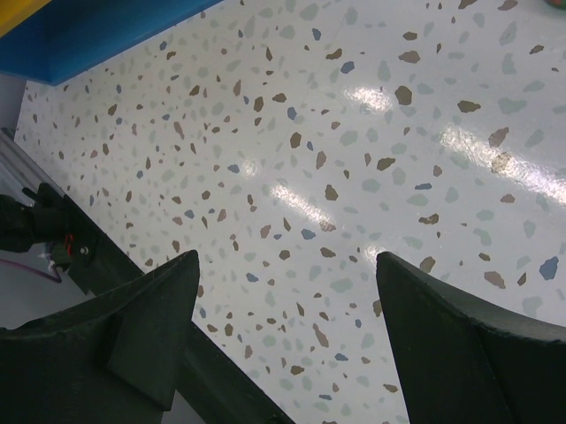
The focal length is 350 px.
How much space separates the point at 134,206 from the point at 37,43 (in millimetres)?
364

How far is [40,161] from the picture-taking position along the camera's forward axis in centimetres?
69.1

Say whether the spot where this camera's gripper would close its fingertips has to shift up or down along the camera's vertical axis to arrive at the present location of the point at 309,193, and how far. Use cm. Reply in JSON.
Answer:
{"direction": "up", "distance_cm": 4.6}

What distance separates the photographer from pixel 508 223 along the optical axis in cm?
31.8

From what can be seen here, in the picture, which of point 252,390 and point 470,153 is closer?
point 470,153

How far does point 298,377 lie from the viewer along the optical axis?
0.437 metres

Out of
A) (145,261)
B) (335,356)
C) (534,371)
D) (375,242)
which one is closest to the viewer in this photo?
(534,371)

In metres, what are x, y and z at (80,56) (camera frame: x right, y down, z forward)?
(-0.363, -0.279, 0.594)

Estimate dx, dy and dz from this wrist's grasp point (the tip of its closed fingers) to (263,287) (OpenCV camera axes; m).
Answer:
(-0.032, 0.073, 0.303)

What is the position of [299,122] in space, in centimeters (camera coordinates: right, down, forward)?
(1.1, -11.3, 41.3)

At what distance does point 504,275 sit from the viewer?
32.3 centimetres

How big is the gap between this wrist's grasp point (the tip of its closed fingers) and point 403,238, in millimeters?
247

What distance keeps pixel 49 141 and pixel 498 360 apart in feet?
2.660

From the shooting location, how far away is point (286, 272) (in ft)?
1.426

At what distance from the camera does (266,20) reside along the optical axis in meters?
0.424

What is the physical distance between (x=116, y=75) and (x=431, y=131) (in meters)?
0.499

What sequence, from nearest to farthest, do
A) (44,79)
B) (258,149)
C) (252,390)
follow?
(258,149)
(252,390)
(44,79)

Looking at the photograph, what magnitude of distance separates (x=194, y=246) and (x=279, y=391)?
0.760ft

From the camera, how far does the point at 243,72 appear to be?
1.460 feet

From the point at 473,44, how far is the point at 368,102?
0.356 ft

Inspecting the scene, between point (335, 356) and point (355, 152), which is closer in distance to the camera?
point (355, 152)

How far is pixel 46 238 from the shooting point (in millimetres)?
607

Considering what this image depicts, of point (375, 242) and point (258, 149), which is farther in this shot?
point (258, 149)

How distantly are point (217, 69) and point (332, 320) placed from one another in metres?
0.357

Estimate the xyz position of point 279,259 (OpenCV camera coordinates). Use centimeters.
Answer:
(-1.3, 5.3, 43.8)

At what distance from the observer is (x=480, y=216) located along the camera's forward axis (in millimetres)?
329

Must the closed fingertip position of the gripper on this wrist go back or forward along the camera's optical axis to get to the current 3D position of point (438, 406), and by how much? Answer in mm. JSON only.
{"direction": "back", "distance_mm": 63}
